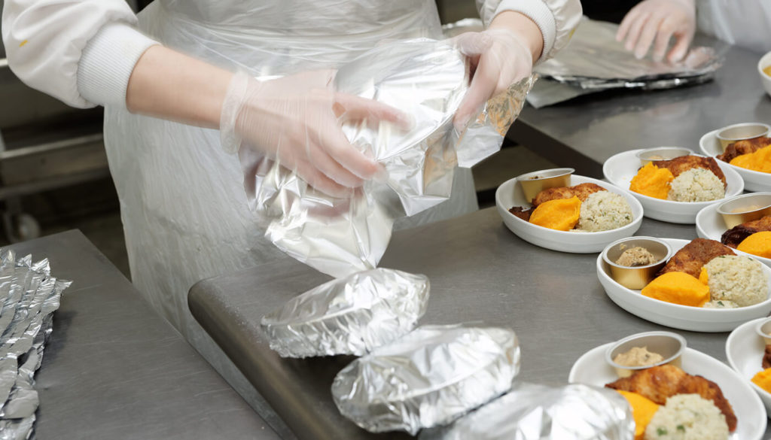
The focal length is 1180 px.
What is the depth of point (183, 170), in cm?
171.0
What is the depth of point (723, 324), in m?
1.345
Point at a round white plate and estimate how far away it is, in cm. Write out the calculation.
Location: (563, 238)
Opposite edges: (498, 213), (638, 228)
Apparent span = sqrt((638 - 498)^2 + (228 - 213)^2) = 141 px
True span ≈ 18.4 cm
Depth = focal length * true span / apparent span = 1180 * 18.4 / 141 = 154.0 cm
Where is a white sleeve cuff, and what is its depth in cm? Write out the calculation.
Location: (110, 63)
Opposite edges: (91, 101), (129, 26)
Apparent span = sqrt((129 - 91)^2 + (101 - 26)^2) = 84 px
True span ≈ 10.4 cm
Depth = focal length * true span / apparent span = 1180 * 10.4 / 84 = 146.1 cm
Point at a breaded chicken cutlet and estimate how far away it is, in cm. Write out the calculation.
Location: (675, 385)
Opposite edges: (605, 385), (730, 404)
Apparent span = sqrt((730 - 605)^2 + (404 - 385)^2) = 126 px
True span ≈ 12.9 cm
Depth = focal length * true span / apparent span = 1180 * 12.9 / 126 = 120.8 cm
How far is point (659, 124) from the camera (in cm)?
195.3
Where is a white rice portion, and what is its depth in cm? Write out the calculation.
Location: (604, 212)
Opposite edges: (578, 218), (631, 207)
Apparent span = sqrt((631 - 578)^2 + (218 - 207)^2) = 54 px
True span ≈ 7.0 cm
Depth = focal length * true span / apparent span = 1180 * 7.0 / 54 = 153.0 cm
